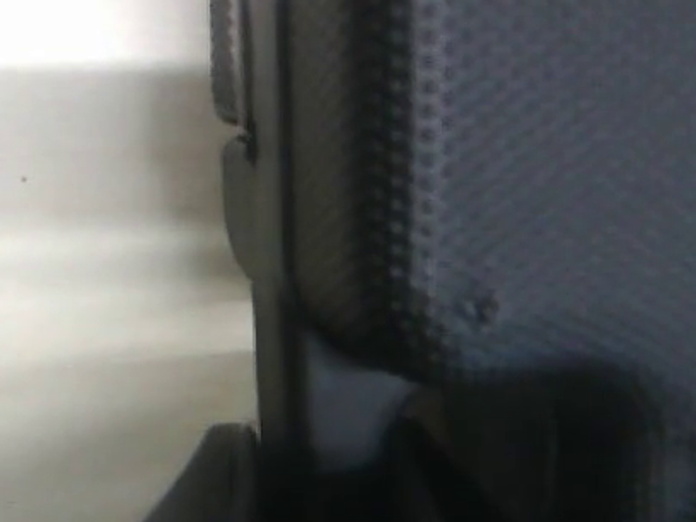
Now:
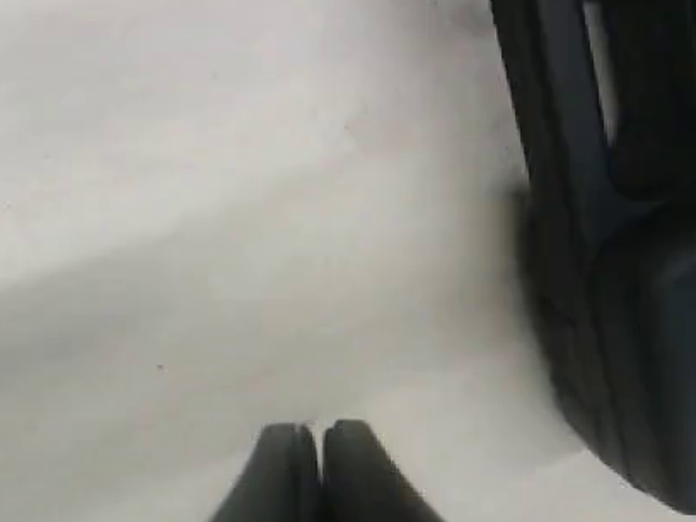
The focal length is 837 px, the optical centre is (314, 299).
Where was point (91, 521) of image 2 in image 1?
out of view
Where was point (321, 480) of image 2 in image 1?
on the gripper
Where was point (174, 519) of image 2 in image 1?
out of view
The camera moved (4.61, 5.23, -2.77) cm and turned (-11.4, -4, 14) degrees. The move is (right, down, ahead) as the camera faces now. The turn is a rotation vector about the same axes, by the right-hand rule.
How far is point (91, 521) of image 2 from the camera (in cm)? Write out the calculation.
Same point in image 1: out of view, so can't triangulate
Depth ≈ 23.0 cm
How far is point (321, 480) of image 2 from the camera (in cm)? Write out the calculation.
Same point in image 1: it moves with the camera, so can't triangulate
Depth ≈ 10.4 cm
